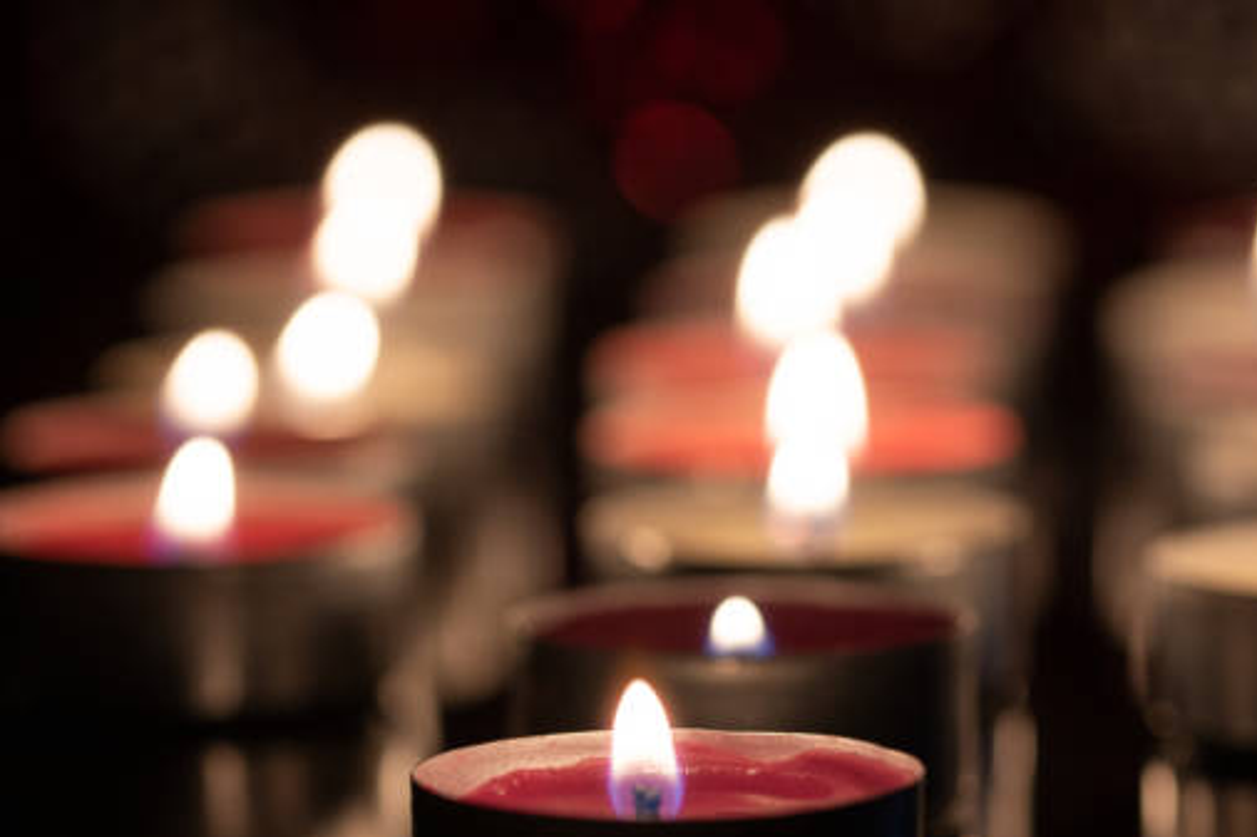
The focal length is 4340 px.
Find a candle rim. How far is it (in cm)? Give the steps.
Pixel: (597, 743)
Edges: (413, 768), (920, 763)
Size in the image = √((920 − 413)² + (768 − 763)²) = 507 px
Actual size ≈ 3.9 cm
Depth = focal length × actual size ÷ size in the image = 4340 × 3.9 ÷ 507 = 33.4 cm
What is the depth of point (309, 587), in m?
0.424
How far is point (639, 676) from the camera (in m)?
0.367
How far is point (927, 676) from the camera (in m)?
0.372
